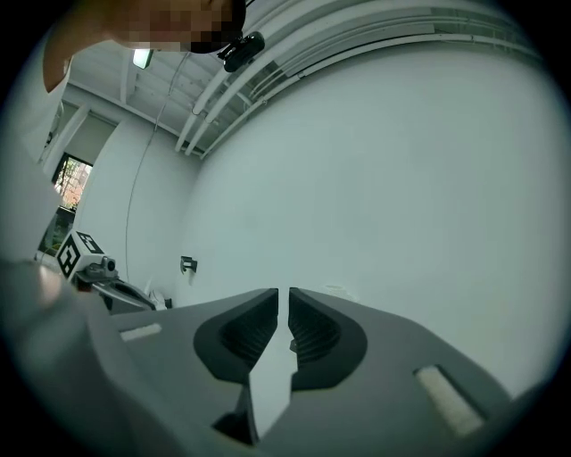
Query: How far would I have to move to get from the spot at x=393, y=236 to the spot at x=207, y=197 in a straight line?
Options: 7.0 inches | 27.7 inches | 13.9 inches | 55.4 inches
Result: 55.4 inches
Query: How far away does the spot at x=207, y=197 sit from the point where this was shot?
Options: 98.5 inches | 47.1 inches
Result: 47.1 inches
Query: How far does the spot at x=251, y=243 sit from the spot at x=238, y=166?
Options: 25.5 inches | 43.8 inches | 75.4 inches
Result: 25.5 inches
Query: I want to know how far the spot at x=254, y=154 is from the spot at x=268, y=160.
Options: 14.3 inches | 7.7 inches
Result: 7.7 inches
Query: Which has the larger distance to the camera, the spot at x=268, y=160 or the spot at x=160, y=203?
Options: the spot at x=160, y=203 | the spot at x=268, y=160
Result: the spot at x=160, y=203
Query: How far into the scene is the spot at x=393, y=236, counting from the camera?
Options: 3.1 inches | 4.6 inches | 7.0 inches | 10.6 inches
Result: 10.6 inches
